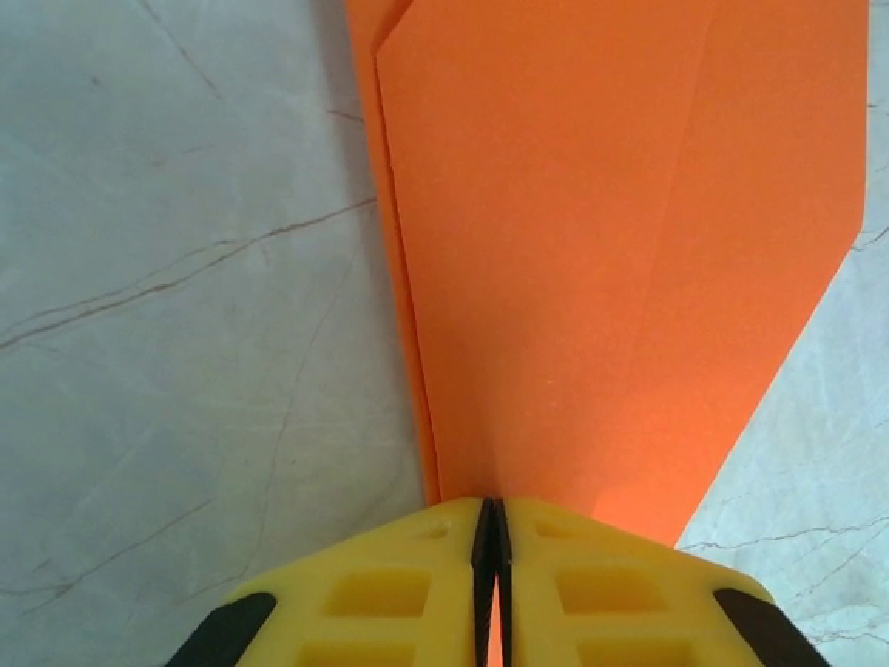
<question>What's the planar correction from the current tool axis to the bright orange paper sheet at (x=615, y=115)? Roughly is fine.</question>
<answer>Right: 2 centimetres, up: 6 centimetres.</answer>
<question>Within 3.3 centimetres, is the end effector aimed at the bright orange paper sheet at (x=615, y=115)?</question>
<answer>No</answer>
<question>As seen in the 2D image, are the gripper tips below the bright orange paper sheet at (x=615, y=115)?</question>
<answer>Yes.</answer>
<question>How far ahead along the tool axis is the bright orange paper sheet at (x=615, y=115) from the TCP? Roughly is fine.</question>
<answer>Approx. 2 centimetres.</answer>
